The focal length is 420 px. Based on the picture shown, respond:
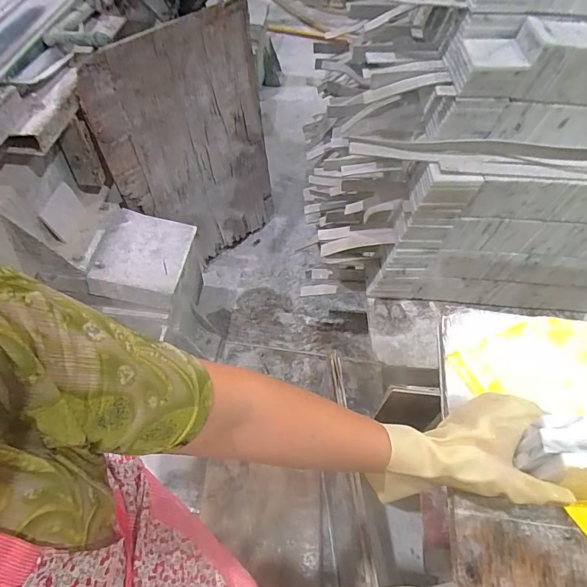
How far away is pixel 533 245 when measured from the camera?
103.5cm

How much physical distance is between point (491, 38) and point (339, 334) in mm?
889

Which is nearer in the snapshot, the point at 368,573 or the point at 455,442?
the point at 455,442

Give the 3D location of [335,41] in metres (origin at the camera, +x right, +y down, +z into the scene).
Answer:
(0.147, -0.889, 1.543)

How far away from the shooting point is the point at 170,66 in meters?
1.132

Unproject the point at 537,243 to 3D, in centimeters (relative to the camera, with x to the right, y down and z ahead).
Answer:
(57.3, -11.5, 102.8)

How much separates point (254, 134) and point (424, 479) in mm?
1319

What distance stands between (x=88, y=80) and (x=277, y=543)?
4.009 feet

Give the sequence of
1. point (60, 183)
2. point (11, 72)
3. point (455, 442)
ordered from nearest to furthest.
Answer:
point (455, 442) → point (11, 72) → point (60, 183)

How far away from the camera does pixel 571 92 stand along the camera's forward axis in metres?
0.871

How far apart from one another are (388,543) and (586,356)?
2.619ft

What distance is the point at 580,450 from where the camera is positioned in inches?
13.05

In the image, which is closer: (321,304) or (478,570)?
(478,570)

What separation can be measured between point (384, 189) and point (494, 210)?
0.258 metres

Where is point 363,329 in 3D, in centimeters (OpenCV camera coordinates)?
(23.5, 12.5, 144.3)

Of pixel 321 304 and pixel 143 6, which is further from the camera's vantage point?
pixel 321 304

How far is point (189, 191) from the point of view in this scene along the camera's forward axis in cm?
141.6

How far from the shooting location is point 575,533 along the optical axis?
15.20 inches

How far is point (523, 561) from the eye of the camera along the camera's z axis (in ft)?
1.208

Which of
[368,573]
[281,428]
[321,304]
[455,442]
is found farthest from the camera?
[321,304]

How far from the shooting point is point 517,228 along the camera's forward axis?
100.4 centimetres

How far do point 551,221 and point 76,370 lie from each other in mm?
1048

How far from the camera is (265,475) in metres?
1.137
